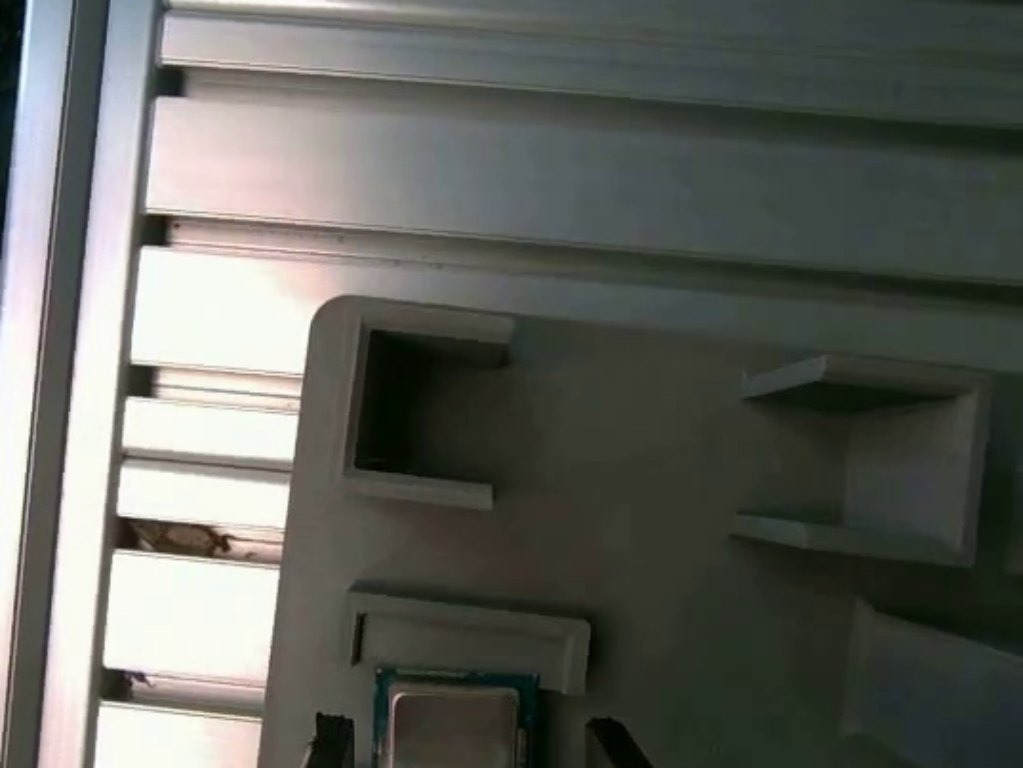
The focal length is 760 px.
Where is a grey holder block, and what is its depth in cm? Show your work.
Location: (393, 631)
Edges: (349, 628), (585, 658)
Size in pixels = √((585 - 349)² + (658 - 628)²) = 238 px
Real size ≈ 5.5 cm
Distance from the camera = focal length · real size / size in pixels = 760 · 5.5 / 238 = 17.6 cm
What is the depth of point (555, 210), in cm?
19.3
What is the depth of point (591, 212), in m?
0.193
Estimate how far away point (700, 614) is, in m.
0.184
